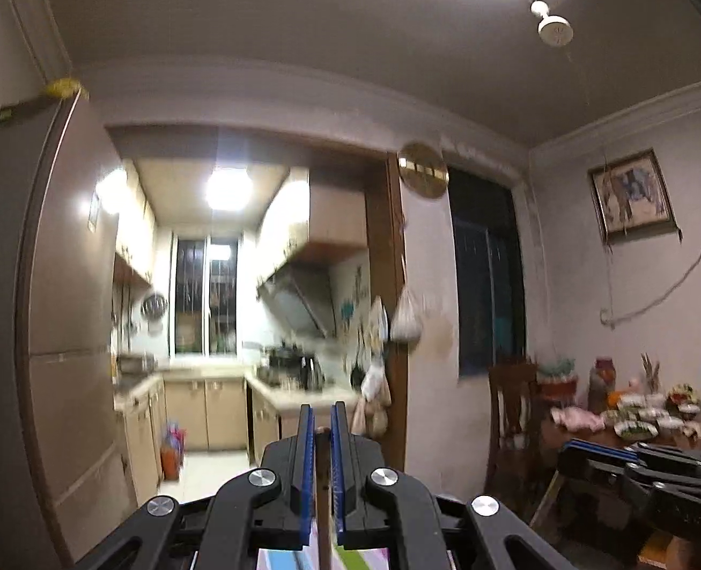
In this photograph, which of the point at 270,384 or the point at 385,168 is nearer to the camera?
the point at 385,168

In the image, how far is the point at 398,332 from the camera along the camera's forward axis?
154.4 cm

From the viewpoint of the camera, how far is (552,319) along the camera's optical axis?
7.031 feet

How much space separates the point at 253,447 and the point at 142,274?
178.6cm

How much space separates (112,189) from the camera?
3.024ft

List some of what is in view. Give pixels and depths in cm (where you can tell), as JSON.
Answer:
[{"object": "colourful tablecloth", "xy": [364, 567], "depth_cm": 43.4}, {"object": "thin brown chopstick", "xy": [324, 540]}, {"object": "wooden chair", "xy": [515, 422], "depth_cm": 180.0}, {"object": "cluttered side table", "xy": [642, 422]}]

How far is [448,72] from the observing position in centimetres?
155.5

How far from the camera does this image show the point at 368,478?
0.073 meters

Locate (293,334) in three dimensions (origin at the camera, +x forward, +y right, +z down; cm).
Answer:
(305.1, -53.3, 45.9)

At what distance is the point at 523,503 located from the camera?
1.456 metres

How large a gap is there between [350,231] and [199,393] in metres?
2.052

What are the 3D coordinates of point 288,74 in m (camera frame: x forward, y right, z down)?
(1.549, -0.306, -1.187)

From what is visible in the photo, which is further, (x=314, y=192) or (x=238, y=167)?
(x=238, y=167)

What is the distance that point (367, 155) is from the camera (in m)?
1.695

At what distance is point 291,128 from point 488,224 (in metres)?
1.462

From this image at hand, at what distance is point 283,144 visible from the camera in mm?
1551

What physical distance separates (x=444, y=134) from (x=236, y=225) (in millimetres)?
2397
